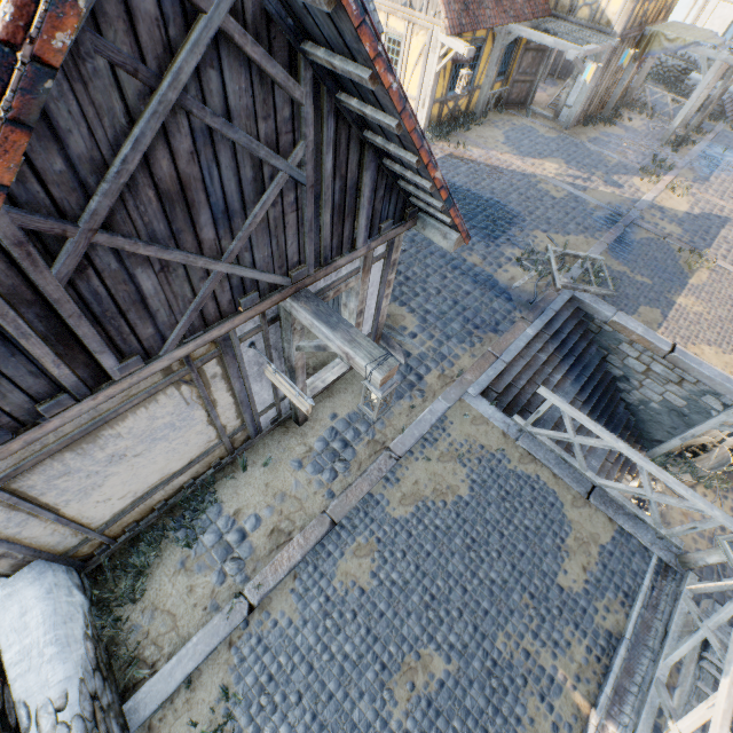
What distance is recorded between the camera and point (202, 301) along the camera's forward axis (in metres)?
3.00

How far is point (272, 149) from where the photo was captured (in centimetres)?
264

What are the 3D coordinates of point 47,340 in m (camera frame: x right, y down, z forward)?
(-2.02, -0.16, 2.32)

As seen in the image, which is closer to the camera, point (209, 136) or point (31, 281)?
point (31, 281)

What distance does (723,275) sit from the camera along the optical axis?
406 inches

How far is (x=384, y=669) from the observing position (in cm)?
446

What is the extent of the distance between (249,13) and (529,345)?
7.57m

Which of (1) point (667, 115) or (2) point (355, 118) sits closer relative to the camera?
(2) point (355, 118)

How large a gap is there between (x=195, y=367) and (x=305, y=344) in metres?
1.18

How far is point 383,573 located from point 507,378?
445 centimetres

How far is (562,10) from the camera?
13.5 metres

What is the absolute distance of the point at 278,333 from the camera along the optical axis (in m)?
4.59

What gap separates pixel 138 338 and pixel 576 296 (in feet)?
31.1

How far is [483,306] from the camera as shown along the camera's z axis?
843 centimetres

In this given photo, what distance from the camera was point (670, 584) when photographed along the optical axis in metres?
5.37

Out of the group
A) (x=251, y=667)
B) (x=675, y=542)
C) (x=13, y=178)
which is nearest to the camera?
(x=13, y=178)

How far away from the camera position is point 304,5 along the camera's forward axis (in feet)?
6.28

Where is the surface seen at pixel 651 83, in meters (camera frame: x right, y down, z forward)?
(16.14, -16.07, 20.78)

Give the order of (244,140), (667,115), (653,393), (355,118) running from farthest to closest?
(667,115)
(653,393)
(355,118)
(244,140)

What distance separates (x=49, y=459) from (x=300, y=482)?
315 centimetres

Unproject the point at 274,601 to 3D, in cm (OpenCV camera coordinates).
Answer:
(-119, 304, 473)

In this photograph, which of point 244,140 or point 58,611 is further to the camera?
point 58,611

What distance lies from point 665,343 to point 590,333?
1.52 meters
